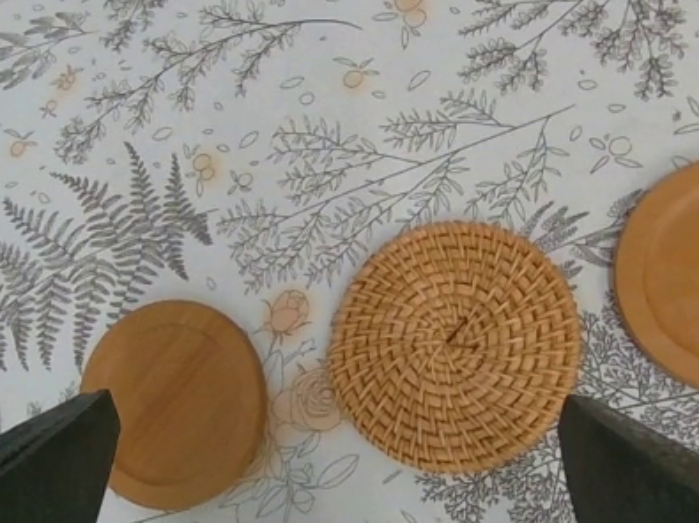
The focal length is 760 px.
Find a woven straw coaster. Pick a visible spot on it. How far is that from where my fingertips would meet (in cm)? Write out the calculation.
Where the fingertips would meet: at (334, 413), depth: about 14.9 cm
Woven straw coaster: at (453, 357), depth: about 29.4 cm
Forward = object depth - fingertip depth = 29.4 - 14.9 = 14.5 cm
Right of the fingertips: about 4.4 cm
Down from the fingertips: about -0.3 cm
Distance = sqrt(forward^2 + right^2 + down^2) = sqrt(14.5^2 + 4.4^2 + (-0.3)^2) = 15.2 cm
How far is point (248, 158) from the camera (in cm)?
34.2
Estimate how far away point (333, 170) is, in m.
0.329
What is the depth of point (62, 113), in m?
0.377
